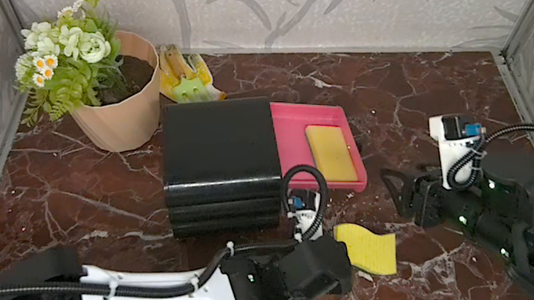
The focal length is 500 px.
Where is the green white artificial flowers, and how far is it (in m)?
(64, 60), 0.813 m
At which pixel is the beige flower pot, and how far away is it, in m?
(122, 122), 0.943 m
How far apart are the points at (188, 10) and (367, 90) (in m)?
0.456
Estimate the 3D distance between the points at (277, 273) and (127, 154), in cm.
53.0
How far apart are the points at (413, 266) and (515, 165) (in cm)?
43.0
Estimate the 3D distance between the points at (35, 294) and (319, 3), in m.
0.878
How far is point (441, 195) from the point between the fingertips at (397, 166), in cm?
10.2
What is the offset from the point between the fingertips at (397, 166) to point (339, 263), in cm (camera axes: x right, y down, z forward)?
-10.7, 9.7, -13.0
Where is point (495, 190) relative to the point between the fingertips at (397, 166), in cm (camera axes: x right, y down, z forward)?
4.6, -0.1, -19.1
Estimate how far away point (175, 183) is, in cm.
79.4
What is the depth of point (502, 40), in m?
1.249
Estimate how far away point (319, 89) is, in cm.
116.4
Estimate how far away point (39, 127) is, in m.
1.092
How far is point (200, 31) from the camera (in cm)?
123.4
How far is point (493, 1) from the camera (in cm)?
116.6
